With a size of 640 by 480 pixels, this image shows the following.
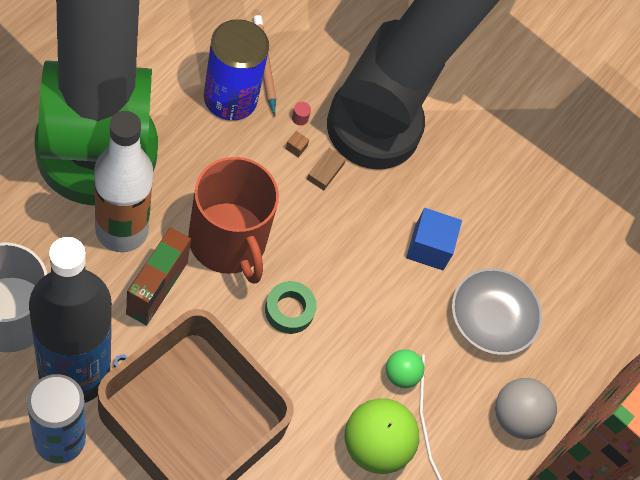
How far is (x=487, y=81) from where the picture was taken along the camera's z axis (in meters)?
1.55

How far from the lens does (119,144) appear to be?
1185 mm

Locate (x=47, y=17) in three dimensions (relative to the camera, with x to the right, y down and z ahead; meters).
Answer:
(-0.333, -0.272, 1.489)

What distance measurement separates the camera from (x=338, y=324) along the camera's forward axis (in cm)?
137.5

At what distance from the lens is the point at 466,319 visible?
1.40 metres

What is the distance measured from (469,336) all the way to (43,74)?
0.55 metres

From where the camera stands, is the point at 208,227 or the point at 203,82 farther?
the point at 203,82

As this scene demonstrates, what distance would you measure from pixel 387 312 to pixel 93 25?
0.47 metres

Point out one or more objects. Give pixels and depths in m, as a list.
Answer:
- bottle (123, 187): 1.239 m
- bowl (497, 311): 1.409 m

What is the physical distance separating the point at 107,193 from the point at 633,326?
0.63 metres

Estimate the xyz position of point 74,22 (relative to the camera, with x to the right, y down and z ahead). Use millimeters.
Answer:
(-237, -210, 1177)

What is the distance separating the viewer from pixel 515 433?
4.308 feet

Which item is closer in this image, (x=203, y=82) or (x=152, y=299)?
(x=152, y=299)

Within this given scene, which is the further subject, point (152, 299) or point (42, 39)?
point (42, 39)

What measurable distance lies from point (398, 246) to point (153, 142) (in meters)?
0.31

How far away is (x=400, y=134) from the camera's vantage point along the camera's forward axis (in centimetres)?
145.6

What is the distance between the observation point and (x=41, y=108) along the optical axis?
1.28 m

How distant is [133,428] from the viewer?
1.28 meters
